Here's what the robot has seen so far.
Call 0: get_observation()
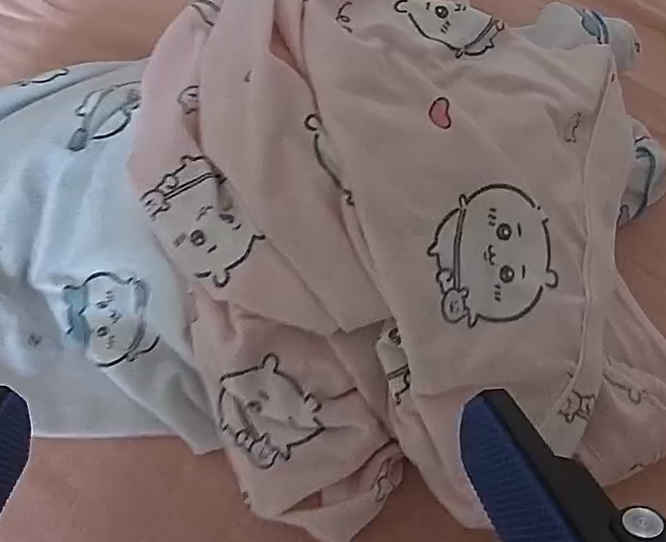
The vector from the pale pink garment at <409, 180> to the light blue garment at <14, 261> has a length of 5.2in.
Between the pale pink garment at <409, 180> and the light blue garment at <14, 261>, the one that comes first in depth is the pale pink garment.
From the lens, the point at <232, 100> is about 6.7in away.
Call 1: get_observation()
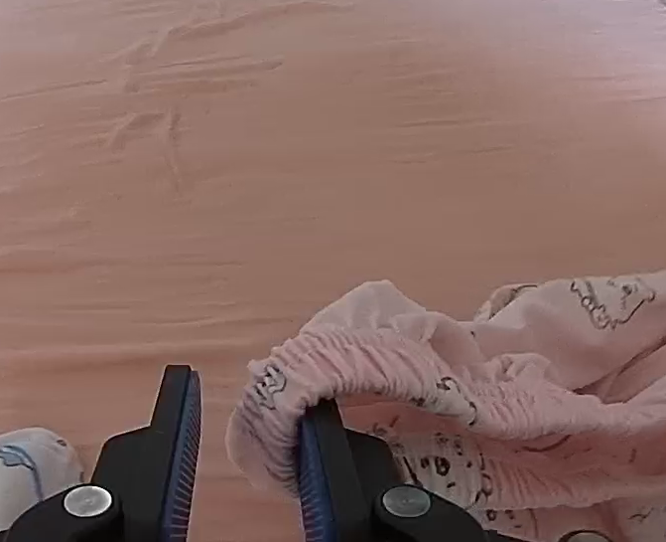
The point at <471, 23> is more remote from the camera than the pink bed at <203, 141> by 7.1in.
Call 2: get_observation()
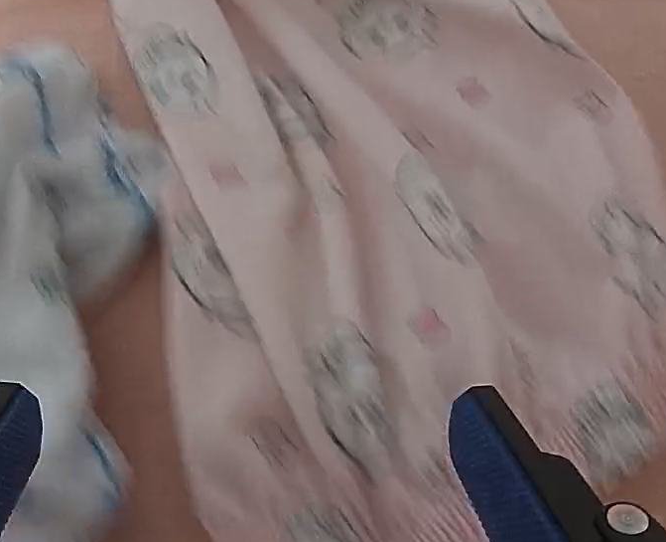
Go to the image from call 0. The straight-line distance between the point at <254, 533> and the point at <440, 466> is 2.5in.
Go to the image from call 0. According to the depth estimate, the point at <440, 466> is 6.6in from the camera.
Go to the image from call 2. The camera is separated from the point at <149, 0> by 8.6in.
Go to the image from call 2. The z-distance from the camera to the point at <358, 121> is 8.1in.
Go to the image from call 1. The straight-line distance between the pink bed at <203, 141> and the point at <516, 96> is 12.8in.
